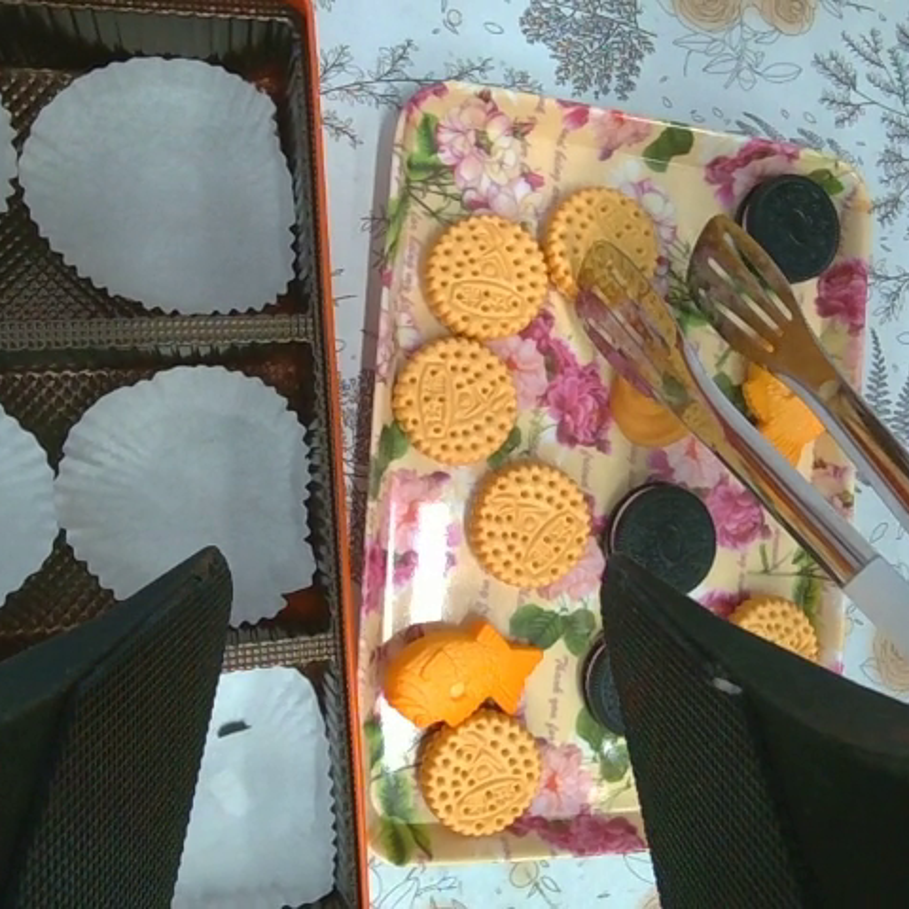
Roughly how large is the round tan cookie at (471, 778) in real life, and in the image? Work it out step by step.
Actual size ≈ 4.7 cm
Edge pixels: (425, 799), (536, 750)
Size in the image = √((536 − 425)² + (799 − 750)²) = 121 px
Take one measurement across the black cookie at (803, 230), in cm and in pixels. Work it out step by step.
Actual size ≈ 4.6 cm
Edge pixels: (762, 184), (831, 262)
Size in the image = √((831 − 762)² + (262 − 184)²) = 104 px
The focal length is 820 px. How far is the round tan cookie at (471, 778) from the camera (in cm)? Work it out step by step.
Distance = focal length × actual size / size in the image = 820 × 4.7 / 121 = 31.9 cm
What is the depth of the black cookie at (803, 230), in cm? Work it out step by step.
Distance = focal length × actual size / size in the image = 820 × 4.6 / 104 = 36.3 cm
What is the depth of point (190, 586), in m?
0.126
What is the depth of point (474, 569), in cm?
32.1
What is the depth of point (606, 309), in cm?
30.9
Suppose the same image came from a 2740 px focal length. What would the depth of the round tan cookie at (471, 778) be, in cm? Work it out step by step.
Distance = focal length × actual size / size in the image = 2740 × 4.7 / 121 = 106.4 cm
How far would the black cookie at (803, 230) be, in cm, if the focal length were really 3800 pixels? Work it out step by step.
Distance = focal length × actual size / size in the image = 3800 × 4.6 / 104 = 168.1 cm
